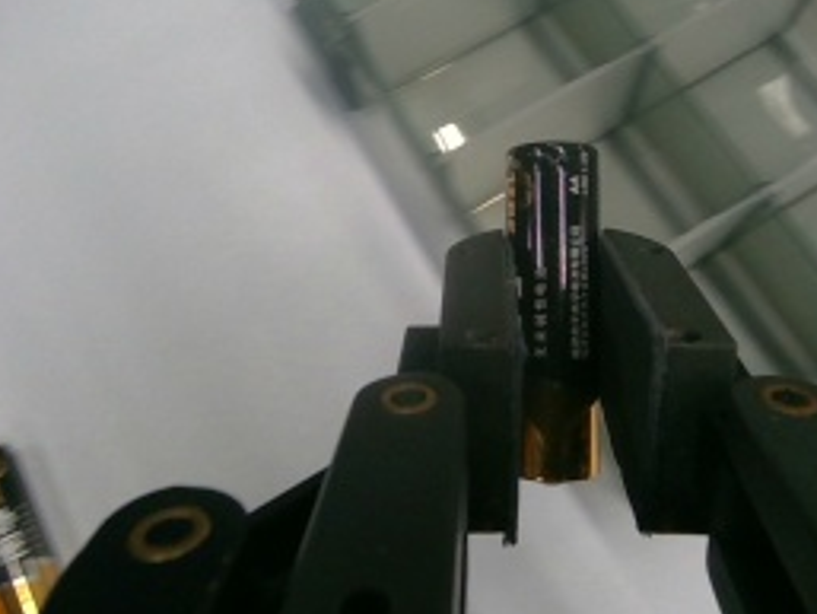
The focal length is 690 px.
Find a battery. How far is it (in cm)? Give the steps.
Location: (551, 167)
Edges: (550, 144), (555, 481)
Size in pixels = sqrt((555 - 550)^2 + (481 - 144)^2) = 337 px
Real size ≈ 4.4 cm
Distance from the camera = focal length * real size / size in pixels = 690 * 4.4 / 337 = 9.0 cm
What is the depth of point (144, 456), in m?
0.191
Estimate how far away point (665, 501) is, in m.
0.073
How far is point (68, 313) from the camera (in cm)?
20.3
